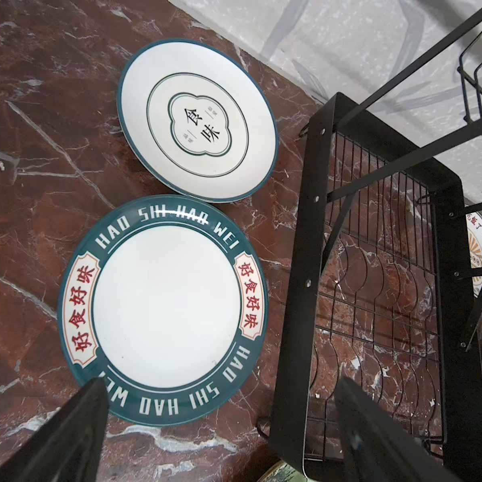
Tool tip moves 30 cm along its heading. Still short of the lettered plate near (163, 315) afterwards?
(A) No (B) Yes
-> A
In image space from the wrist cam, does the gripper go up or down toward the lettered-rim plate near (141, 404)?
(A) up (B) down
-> B
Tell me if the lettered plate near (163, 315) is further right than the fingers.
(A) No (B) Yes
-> A
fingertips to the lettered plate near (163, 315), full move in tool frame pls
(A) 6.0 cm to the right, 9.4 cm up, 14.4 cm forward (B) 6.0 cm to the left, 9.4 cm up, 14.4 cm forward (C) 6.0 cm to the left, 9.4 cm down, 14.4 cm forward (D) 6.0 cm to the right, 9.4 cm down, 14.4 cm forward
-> C
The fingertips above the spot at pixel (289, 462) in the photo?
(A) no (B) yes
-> B
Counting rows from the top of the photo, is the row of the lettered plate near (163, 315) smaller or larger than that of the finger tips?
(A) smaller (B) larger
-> A
